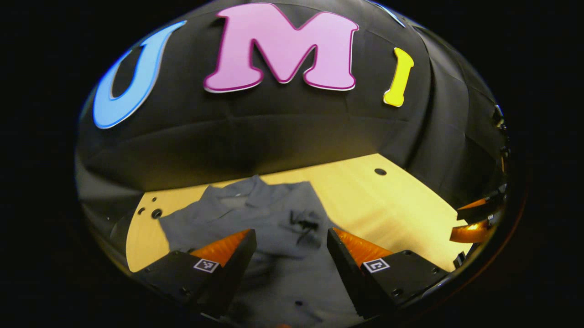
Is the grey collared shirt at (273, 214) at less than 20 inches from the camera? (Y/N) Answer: Y
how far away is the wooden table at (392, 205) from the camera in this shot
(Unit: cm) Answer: The range from the camera to the wooden table at (392, 205) is 34.4 centimeters.
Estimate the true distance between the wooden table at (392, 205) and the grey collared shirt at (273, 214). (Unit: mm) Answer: Going straight from the wooden table at (392, 205) to the grey collared shirt at (273, 214) covers 340 millimeters.
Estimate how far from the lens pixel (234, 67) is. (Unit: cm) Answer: The z-distance from the camera to pixel (234, 67) is 20.7 centimeters.
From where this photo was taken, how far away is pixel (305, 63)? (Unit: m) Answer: Pixel (305, 63) sits 0.245 meters from the camera.
